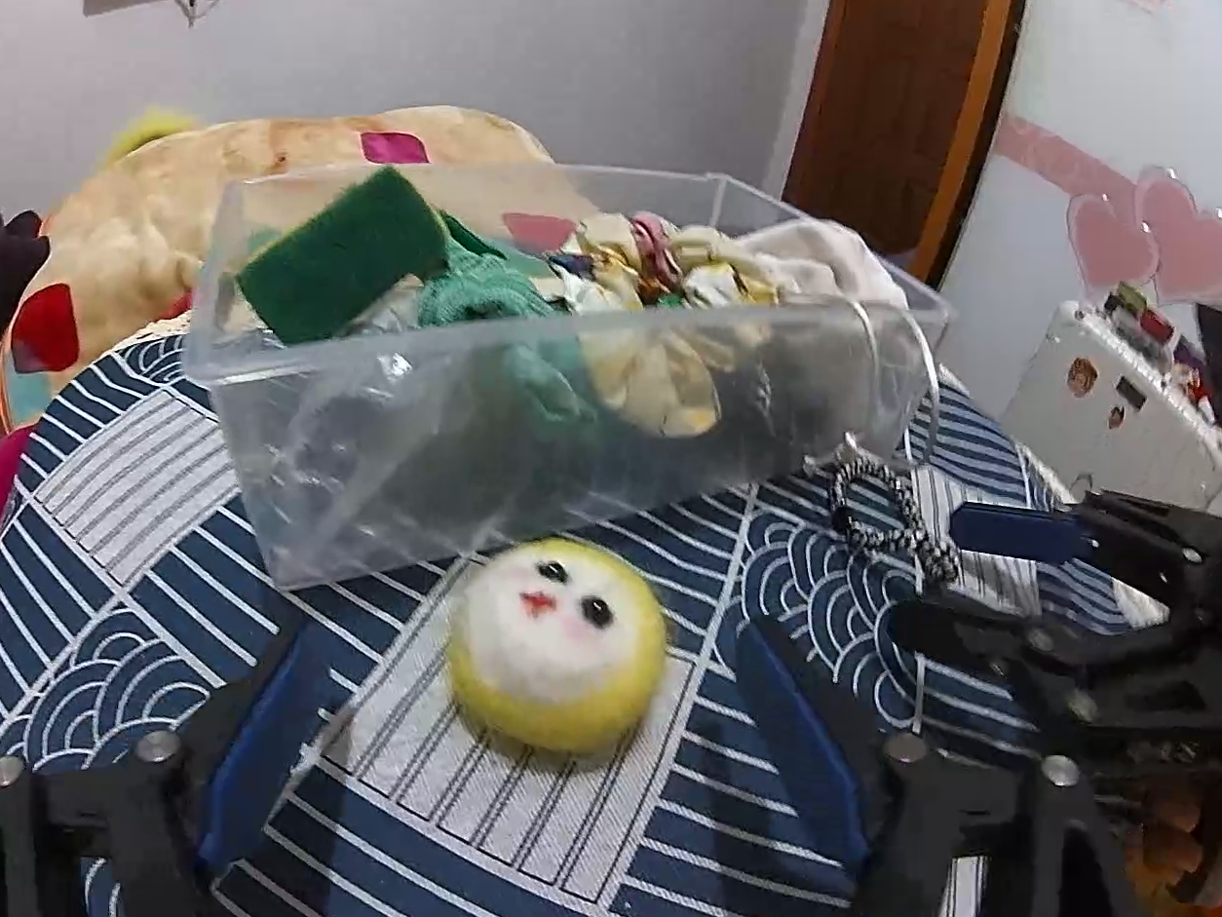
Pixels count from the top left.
Operator: Which horizontal direction in the frame leads the blue cloth at (534, 859) to the green sponge at (339, 260)?
Robot: left
Operator: Moving the green sponge at (339, 260) horizontally to reach the yellow plush at (558, 660): right or left?
Robot: right
Operator: Which way, up or down in the image, would the blue cloth at (534, 859) have to slide to end up at the yellow plush at (558, 660)?
Robot: up
Operator: Would a robot that picked up the green sponge at (339, 260) and carried it to the yellow plush at (558, 660) need to move it farther from the camera or closer to the camera?
Robot: closer
Operator: Where the bin at (534, 421) is the reference, is the green sponge at (339, 260) right or left of it in the photo?
Robot: left
Operator: Is the yellow plush at (558, 660) too wide relative to a 10 centimetres gripper opening?
Robot: No
Operator: From the camera's point of view, does the blue cloth at (534, 859) need to move closer or farther to get to the green sponge at (339, 260)?
Robot: farther
